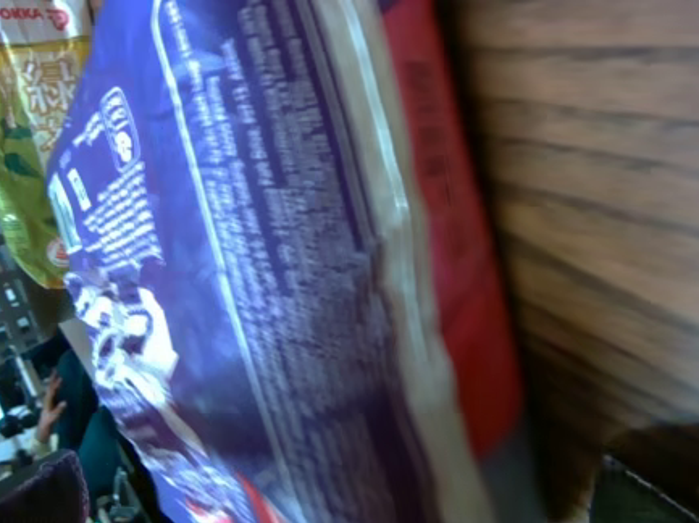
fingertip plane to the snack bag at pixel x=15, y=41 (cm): 16.2
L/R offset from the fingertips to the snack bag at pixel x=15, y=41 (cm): left: 13.2
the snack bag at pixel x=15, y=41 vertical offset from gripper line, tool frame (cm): up: 7.5
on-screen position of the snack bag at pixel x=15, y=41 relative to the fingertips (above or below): above
